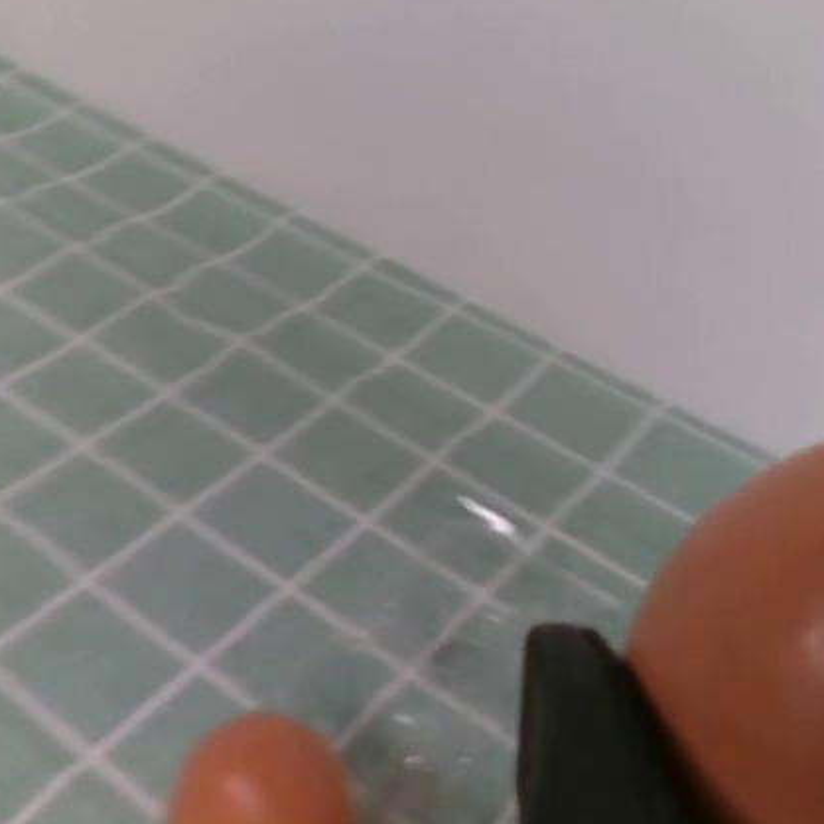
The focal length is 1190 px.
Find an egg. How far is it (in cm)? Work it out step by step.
Position in the image: (263, 779)
Edges: (180, 776), (345, 776)
Apparent size = 345 - 180 = 165 px
Real size: about 3.6 cm
Distance from the camera = focal length * real size / apparent size = 1190 * 3.6 / 165 = 26.0 cm
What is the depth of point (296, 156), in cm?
52.3
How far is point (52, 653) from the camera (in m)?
0.34
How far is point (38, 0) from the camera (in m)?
0.58
